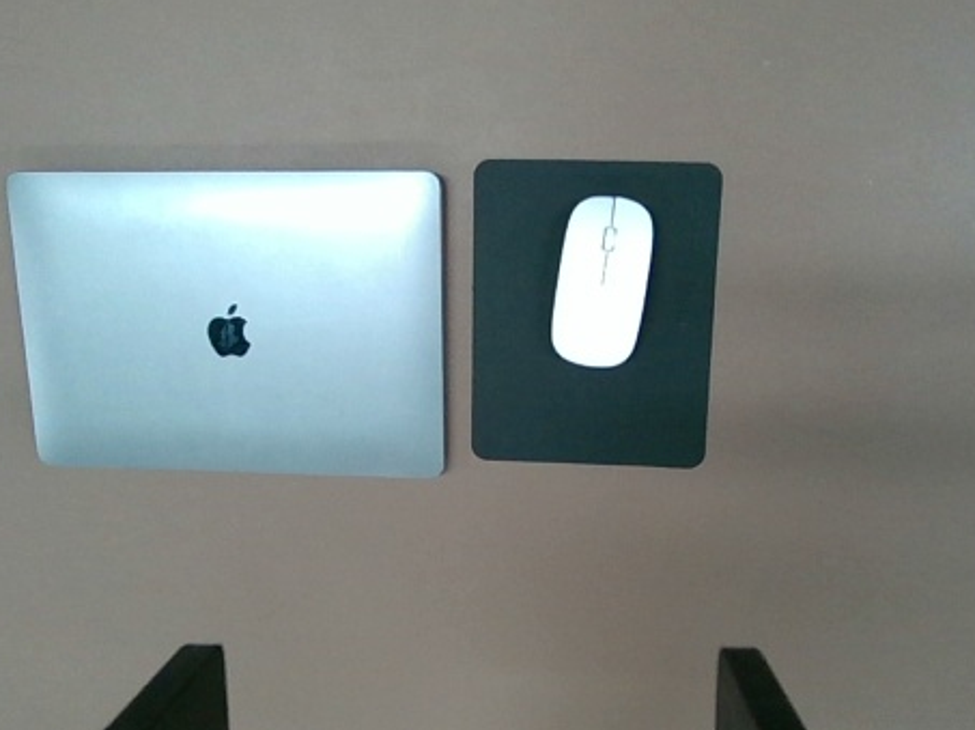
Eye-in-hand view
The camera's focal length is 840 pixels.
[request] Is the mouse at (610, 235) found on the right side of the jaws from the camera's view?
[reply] Yes.
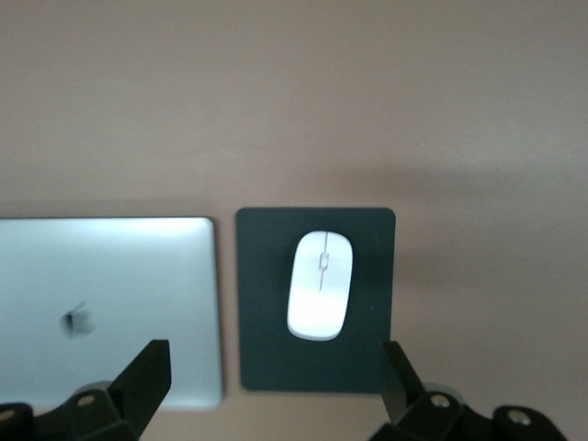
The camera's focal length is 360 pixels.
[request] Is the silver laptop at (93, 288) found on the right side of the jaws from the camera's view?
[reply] No.
